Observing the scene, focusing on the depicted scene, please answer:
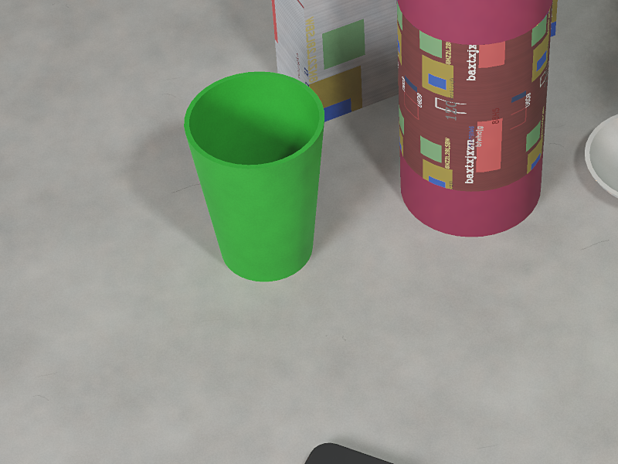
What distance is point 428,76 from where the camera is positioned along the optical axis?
1.021m

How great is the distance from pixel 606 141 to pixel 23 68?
39.7 centimetres

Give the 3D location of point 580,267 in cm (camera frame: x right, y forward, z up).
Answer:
(16.3, 108.2, -2.2)

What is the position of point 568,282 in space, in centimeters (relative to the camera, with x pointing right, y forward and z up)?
(15.4, 107.5, -3.0)

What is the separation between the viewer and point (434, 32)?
99.4 cm

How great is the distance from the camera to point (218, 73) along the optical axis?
3.995 feet

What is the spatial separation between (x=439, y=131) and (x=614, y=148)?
151 millimetres

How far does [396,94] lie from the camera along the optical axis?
1193mm

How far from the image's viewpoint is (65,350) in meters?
1.059

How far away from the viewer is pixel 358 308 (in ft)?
3.508

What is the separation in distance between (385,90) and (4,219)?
26.2 cm

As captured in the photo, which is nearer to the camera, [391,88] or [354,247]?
[354,247]

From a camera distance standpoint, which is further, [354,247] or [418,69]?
[354,247]

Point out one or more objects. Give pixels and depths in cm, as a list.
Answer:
- cup (262, 196): 102.0 cm

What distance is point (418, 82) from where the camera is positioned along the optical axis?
3.384 feet

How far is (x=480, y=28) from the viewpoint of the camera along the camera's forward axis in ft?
3.222

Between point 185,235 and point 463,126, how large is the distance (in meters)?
0.195

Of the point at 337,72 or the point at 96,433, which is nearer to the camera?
the point at 96,433
